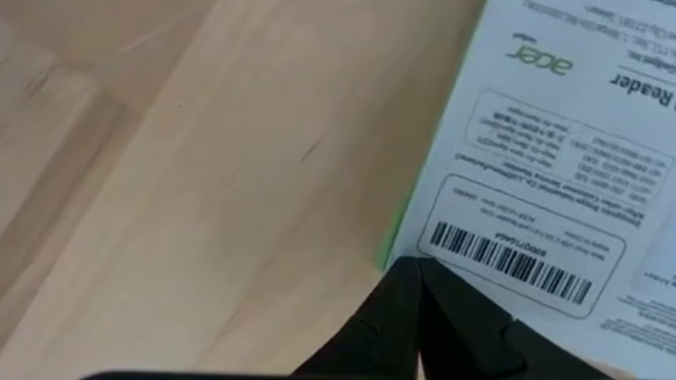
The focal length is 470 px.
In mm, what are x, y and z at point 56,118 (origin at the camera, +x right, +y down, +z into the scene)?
(-68, -17, 115)

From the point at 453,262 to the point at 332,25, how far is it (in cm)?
6.1

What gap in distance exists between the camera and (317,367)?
5.8 cm

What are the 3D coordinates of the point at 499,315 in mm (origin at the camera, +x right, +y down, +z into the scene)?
(26, 20, 72)

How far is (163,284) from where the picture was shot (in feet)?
0.395

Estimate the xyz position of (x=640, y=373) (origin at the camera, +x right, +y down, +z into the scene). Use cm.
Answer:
(6.8, 4.1, 10.0)

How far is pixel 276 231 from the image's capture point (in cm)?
11.6

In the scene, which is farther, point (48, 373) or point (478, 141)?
point (48, 373)

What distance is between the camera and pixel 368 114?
109 millimetres

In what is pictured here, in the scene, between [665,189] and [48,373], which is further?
[48,373]

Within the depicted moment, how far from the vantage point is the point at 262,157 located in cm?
11.3

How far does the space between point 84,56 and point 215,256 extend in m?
0.057

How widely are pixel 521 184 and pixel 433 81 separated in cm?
3.1

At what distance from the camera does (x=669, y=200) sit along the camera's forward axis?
9.4 centimetres

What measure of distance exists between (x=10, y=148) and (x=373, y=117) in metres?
0.089

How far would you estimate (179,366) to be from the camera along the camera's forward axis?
124 millimetres

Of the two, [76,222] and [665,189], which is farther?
[76,222]

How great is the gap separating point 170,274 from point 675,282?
4.64 inches

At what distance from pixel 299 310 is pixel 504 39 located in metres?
0.080

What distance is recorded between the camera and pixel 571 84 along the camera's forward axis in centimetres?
9.4

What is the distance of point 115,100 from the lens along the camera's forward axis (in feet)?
0.373
